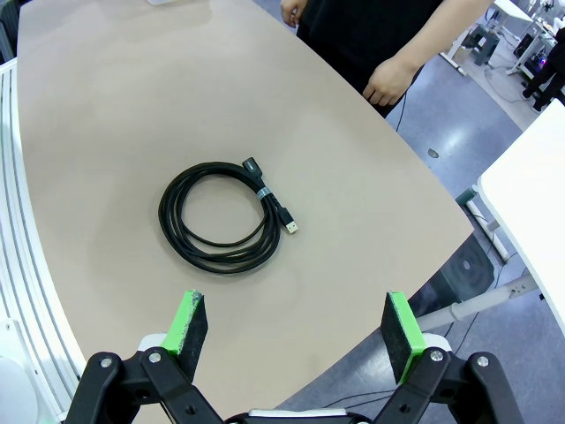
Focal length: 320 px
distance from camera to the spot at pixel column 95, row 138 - 42 cm
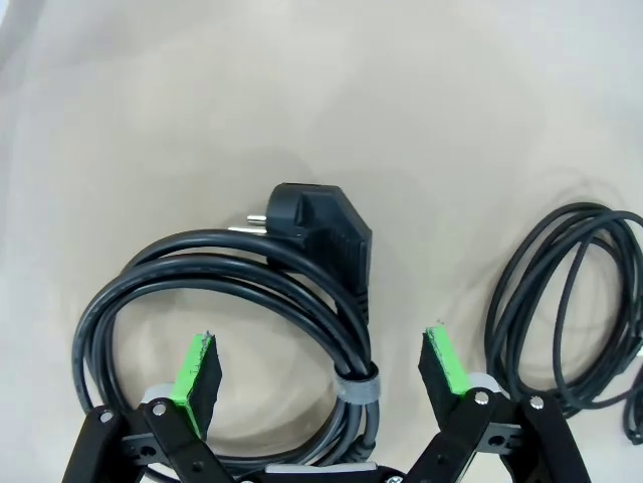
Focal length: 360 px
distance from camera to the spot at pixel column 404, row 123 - 16 cm
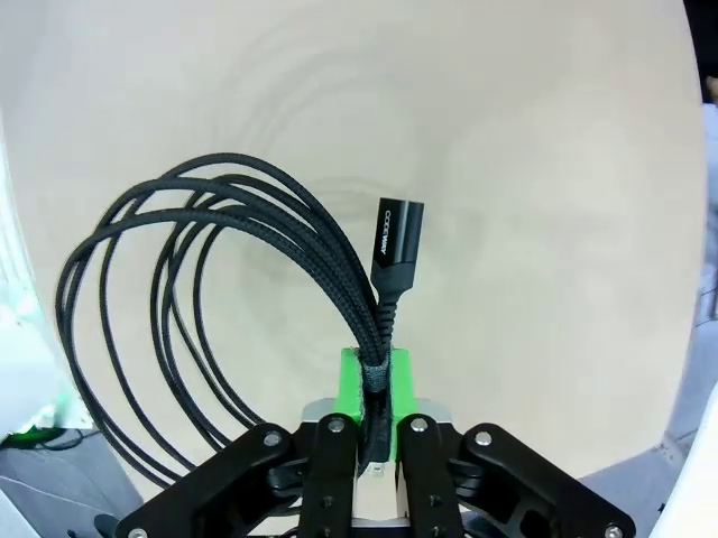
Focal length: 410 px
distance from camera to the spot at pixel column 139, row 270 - 28 cm
